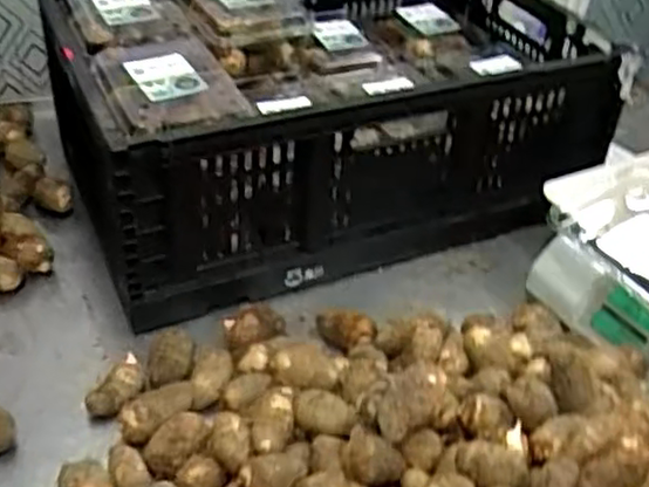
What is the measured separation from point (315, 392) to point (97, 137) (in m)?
0.297

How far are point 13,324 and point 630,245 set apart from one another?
632 millimetres

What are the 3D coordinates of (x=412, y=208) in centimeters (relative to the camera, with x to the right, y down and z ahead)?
(9.9, -4.0, 88.6)

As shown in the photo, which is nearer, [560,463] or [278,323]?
[560,463]

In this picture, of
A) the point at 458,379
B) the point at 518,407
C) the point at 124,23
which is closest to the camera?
the point at 518,407

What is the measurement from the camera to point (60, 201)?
0.933 metres

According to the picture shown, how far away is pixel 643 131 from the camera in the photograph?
3.733ft

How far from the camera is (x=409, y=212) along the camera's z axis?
88.8cm

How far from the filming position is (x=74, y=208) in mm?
969

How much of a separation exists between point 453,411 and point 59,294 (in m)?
0.462

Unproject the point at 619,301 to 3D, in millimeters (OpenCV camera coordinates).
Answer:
(281, 55, 760)

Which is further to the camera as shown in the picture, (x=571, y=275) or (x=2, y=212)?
(x=2, y=212)

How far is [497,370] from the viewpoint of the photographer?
66.7 centimetres

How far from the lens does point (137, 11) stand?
88.2 cm

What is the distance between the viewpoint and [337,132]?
761 millimetres

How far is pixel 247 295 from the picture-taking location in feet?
2.739

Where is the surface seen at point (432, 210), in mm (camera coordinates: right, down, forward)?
(123, -39, 896)

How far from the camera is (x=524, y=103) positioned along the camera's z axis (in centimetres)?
85.9

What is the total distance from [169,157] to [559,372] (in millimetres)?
376

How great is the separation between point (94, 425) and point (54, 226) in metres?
0.313

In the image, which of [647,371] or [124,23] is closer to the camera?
[647,371]

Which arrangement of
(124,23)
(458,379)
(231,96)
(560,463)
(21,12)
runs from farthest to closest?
(21,12)
(124,23)
(231,96)
(458,379)
(560,463)

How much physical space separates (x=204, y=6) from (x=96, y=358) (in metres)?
0.432
